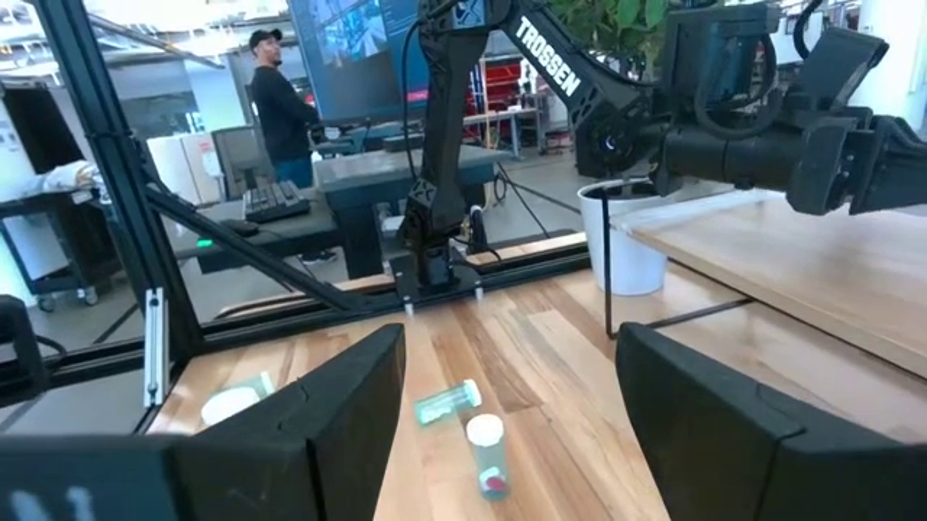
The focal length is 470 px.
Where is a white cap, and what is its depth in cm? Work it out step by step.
Position in the image: (484, 427)
Opposite edges: (467, 430), (503, 430)
Apparent size = 503 - 467 = 36 px
Real size ≈ 2.7 cm
Depth = focal length × real size / apparent size = 470 × 2.7 / 36 = 35.2 cm
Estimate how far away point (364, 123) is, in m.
1.172
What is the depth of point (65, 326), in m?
3.108
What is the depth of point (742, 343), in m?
0.506
